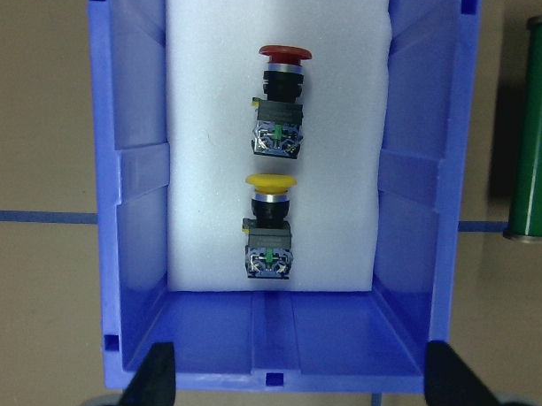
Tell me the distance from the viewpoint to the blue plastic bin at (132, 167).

It's about 0.251 m away.

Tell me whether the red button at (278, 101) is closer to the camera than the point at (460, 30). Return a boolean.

false

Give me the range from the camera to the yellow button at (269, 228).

The yellow button at (269, 228) sits about 0.309 m away.

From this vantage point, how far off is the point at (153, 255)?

Maybe 0.303 m.

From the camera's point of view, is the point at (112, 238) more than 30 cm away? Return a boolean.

false

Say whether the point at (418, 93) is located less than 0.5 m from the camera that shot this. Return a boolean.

true

